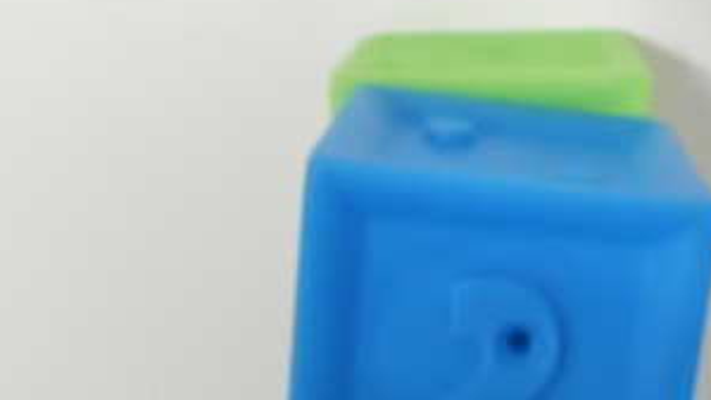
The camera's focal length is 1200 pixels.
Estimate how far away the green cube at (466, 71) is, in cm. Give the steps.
Actual size ~ 5.4 cm
Edge pixels: (336, 69), (648, 74)
Apparent size = sqrt((648 - 336)**2 + (74 - 69)**2) = 312 px
Depth = focal length * actual size / apparent size = 1200 * 5.4 / 312 = 20.8 cm
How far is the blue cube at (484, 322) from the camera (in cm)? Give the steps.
Actual size ~ 5.3 cm
Edge pixels: (298, 303), (700, 346)
Apparent size = sqrt((700 - 298)**2 + (346 - 303)**2) = 404 px
Depth = focal length * actual size / apparent size = 1200 * 5.3 / 404 = 15.7 cm
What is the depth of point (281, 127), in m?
0.253
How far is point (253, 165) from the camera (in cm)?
25.5
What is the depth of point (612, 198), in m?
0.154
